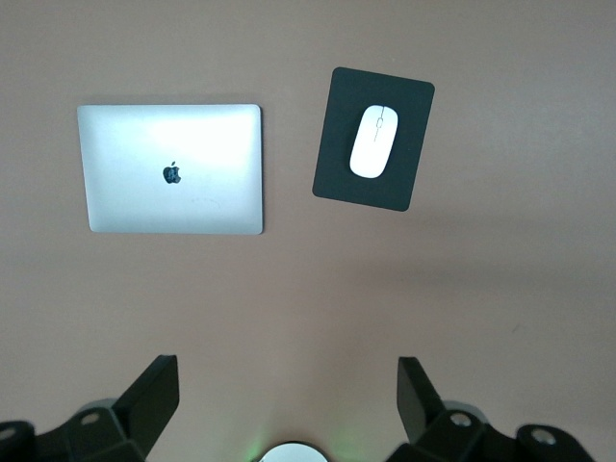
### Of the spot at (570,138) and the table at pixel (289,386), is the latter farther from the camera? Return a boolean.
true

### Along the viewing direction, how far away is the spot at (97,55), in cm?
About 59.6 centimetres.

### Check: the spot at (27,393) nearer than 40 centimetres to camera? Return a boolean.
false

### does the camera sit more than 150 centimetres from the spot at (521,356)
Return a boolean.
false

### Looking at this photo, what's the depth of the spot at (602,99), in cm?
I'd estimate 58.5 centimetres.

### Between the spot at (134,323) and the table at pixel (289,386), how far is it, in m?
I get 0.310 metres.

